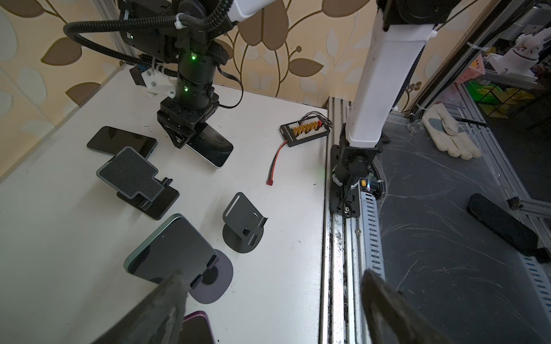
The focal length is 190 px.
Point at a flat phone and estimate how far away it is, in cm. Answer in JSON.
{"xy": [119, 140], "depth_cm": 47.9}
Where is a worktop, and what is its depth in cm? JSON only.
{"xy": [283, 208], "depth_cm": 44.6}
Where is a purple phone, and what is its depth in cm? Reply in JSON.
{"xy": [196, 328], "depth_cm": 21.7}
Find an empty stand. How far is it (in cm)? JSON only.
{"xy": [242, 223], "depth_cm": 34.5}
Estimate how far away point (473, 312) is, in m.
0.372
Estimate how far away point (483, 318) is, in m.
0.369
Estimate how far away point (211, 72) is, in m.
0.306
